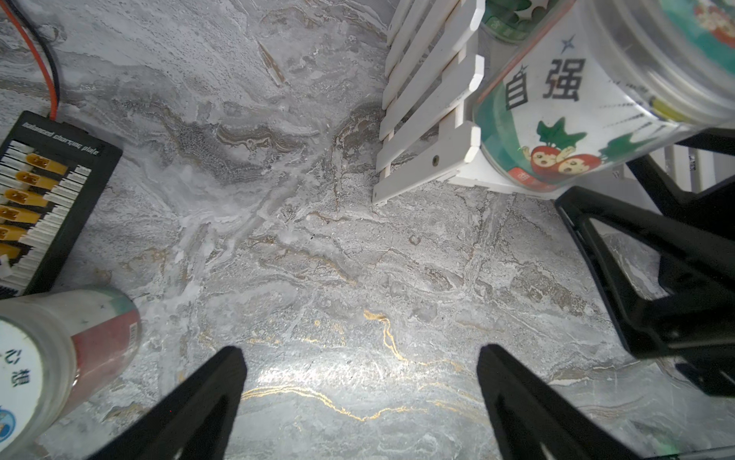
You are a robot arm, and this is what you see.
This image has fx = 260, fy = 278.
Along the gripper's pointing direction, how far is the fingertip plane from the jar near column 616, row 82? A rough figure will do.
~6 centimeters
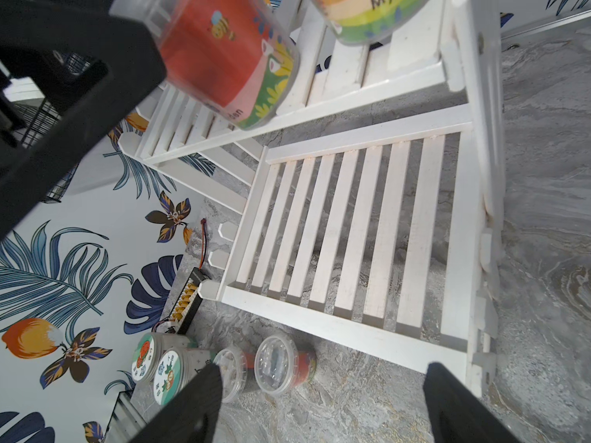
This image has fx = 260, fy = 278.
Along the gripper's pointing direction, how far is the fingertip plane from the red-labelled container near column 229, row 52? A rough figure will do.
~8 centimeters
